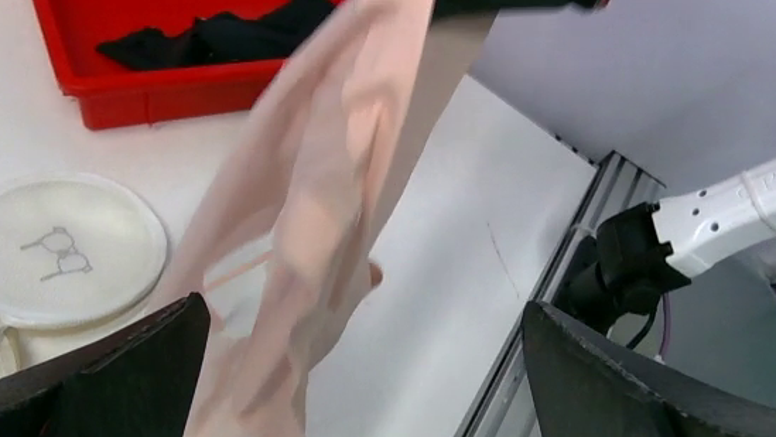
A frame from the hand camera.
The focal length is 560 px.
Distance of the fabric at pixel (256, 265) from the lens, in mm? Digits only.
515

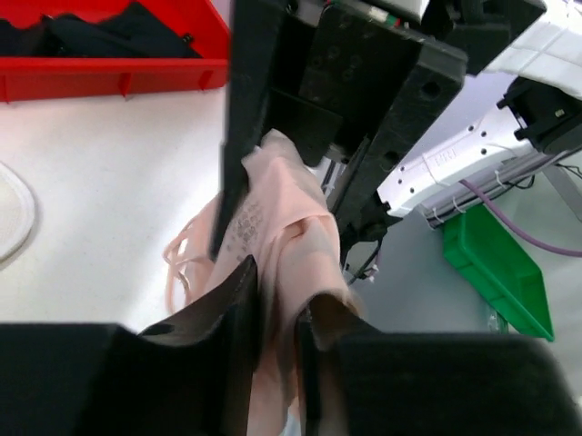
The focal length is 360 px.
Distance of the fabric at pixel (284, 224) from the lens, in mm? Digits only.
129

